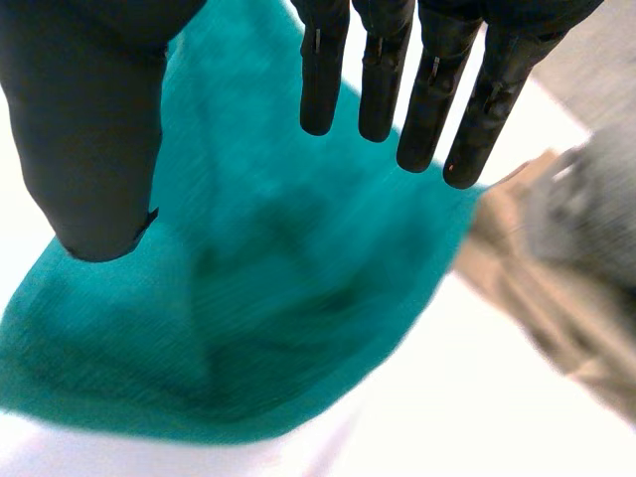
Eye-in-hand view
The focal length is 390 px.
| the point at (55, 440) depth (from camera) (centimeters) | 16.8 |
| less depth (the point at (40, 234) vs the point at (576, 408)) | point at (40, 234) |
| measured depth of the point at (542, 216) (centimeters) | 29.0 |
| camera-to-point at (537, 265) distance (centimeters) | 29.1 |
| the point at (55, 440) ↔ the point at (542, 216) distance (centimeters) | 32.4 |
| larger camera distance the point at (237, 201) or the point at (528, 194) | point at (528, 194) |
